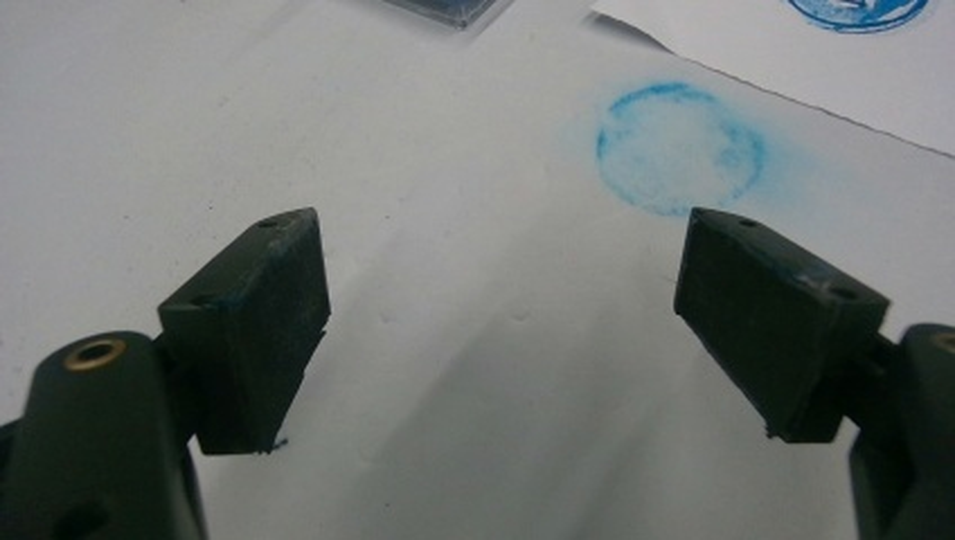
### How wide is the round blue imprint located at (x=681, y=154), for grasping purposes? [cm]
5 centimeters

### Tell me the distance between the camera and the white paper located at (x=872, y=75). [cm]
14 centimeters

### Give me the range from the camera to the round blue imprint located at (x=681, y=154). [cm]
14 centimeters

### How far is the white paper located at (x=872, y=75) from the round blue imprint located at (x=681, y=154)? [cm]
6 centimeters

